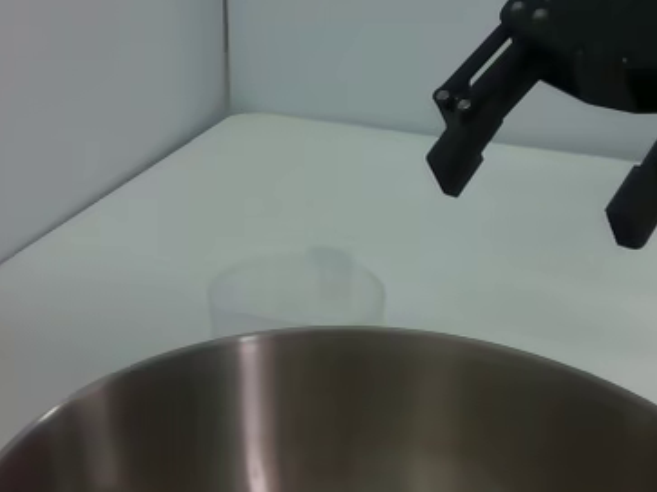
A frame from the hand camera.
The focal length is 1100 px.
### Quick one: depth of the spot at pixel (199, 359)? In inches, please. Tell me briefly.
The camera is 14.5 in from the spot at pixel (199, 359).

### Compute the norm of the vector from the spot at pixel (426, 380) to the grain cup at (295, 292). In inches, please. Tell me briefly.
It comes to 8.6 in.

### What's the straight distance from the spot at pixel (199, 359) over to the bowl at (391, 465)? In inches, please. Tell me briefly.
~3.0 in

